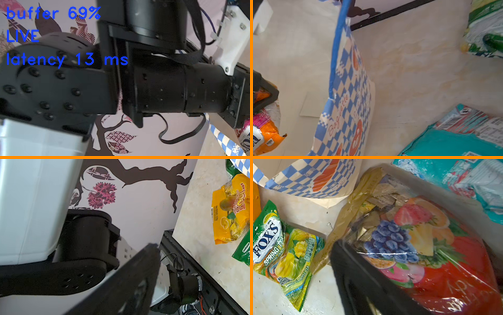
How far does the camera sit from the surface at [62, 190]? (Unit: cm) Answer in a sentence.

It's roughly 19.3 centimetres from the lens.

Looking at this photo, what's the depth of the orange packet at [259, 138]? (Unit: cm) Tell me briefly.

About 27.6 centimetres.

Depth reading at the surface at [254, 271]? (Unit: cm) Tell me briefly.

About 45.4 centimetres.

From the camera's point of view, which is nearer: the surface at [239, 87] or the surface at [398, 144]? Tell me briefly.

Closer: the surface at [239, 87]

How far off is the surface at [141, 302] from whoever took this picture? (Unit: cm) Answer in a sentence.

I'd estimate 8.2 centimetres.

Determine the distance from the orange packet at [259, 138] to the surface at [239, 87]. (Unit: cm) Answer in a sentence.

That's roughly 8.2 centimetres.

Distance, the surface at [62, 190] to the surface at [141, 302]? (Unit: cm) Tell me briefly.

About 19.7 centimetres.

